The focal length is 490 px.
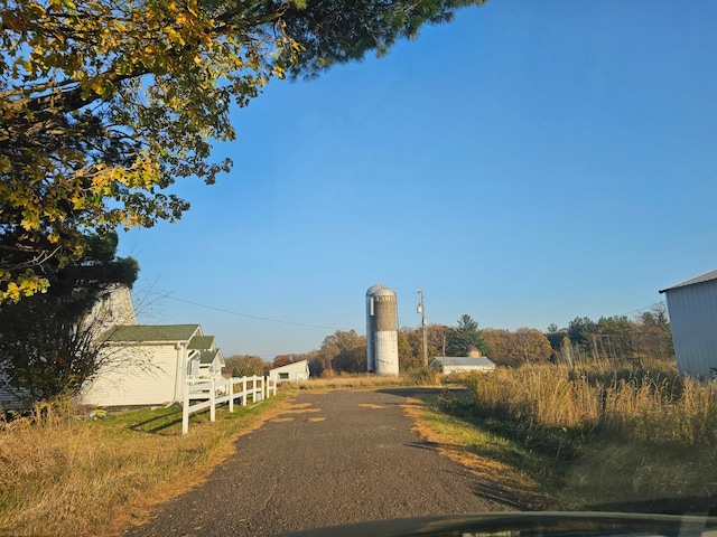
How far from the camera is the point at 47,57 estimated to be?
12.7 feet

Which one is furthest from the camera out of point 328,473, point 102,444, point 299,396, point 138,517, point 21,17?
point 299,396

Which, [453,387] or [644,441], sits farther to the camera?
[453,387]

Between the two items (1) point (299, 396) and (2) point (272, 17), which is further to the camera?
(1) point (299, 396)

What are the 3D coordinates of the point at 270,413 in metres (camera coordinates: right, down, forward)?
(-2.79, 4.60, 15.64)

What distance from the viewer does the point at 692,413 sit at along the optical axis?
6875mm

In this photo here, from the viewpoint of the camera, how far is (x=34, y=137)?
549 cm

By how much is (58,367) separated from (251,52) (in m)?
8.05

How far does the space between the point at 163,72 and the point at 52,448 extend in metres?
5.08

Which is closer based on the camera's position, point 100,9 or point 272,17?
point 100,9

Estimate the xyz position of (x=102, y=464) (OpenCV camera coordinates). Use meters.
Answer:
(-3.56, 2.73, 6.86)

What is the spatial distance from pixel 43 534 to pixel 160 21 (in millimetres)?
4543

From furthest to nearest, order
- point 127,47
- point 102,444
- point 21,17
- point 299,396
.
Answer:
point 299,396, point 102,444, point 127,47, point 21,17

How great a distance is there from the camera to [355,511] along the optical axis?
16.4 feet

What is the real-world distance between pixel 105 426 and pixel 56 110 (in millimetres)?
10103

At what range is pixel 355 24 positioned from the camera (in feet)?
21.8

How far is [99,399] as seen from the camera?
2195 centimetres

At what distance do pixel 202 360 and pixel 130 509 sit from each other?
84.7 ft

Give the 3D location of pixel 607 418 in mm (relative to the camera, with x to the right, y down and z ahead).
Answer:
(4212, 2546, 8336)

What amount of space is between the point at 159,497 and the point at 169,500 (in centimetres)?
22

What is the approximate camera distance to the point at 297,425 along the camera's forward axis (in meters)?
12.0

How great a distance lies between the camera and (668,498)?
5.10 metres

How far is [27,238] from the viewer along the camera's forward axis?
6.81 m
